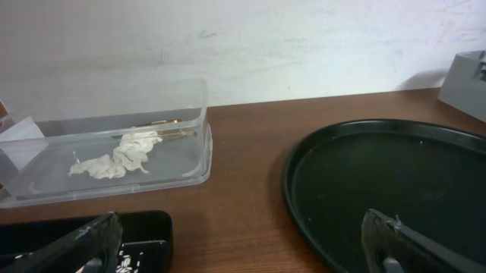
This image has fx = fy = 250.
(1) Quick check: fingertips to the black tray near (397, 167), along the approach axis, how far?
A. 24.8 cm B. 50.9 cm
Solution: A. 24.8 cm
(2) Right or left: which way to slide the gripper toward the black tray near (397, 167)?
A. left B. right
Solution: B. right
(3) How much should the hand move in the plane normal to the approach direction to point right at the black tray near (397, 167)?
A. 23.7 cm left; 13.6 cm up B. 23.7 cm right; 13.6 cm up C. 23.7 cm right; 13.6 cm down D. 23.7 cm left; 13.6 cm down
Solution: C. 23.7 cm right; 13.6 cm down
